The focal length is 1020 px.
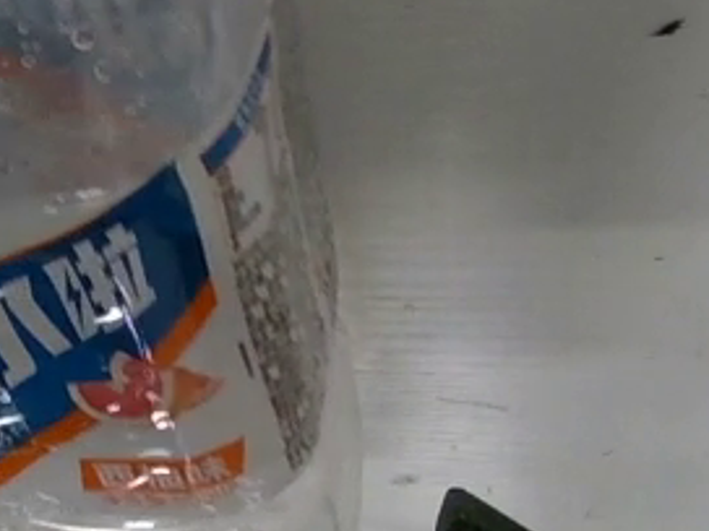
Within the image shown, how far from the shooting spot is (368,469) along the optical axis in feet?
0.873

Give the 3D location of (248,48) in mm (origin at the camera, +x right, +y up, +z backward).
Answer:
(-12, 24, -116)

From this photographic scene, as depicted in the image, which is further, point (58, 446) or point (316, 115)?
point (316, 115)

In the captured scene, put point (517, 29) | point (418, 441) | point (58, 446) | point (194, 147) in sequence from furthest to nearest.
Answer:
point (418, 441), point (517, 29), point (58, 446), point (194, 147)

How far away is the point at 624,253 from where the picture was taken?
20.0 cm

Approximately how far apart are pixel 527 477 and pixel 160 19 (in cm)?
18.7

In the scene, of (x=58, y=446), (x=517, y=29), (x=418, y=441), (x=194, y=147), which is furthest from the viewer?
(x=418, y=441)

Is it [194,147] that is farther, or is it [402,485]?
[402,485]

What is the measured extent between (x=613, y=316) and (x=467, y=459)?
0.064 meters

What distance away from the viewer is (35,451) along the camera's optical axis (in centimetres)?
14.1

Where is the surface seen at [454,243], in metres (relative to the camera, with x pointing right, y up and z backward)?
(0.018, 0.004, -0.199)

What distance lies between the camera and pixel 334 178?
0.187m

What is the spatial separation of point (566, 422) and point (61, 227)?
16.5cm

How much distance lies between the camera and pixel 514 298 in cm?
21.1

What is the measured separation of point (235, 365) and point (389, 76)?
6.0cm

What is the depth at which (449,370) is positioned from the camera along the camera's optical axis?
231mm

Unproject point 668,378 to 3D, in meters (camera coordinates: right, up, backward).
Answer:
(0.067, -0.025, -0.230)

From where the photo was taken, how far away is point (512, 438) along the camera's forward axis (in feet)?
0.825

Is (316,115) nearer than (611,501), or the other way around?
(316,115)

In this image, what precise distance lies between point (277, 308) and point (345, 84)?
0.051 metres

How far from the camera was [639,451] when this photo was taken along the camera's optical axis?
0.253m

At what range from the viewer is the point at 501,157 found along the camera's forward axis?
183 millimetres
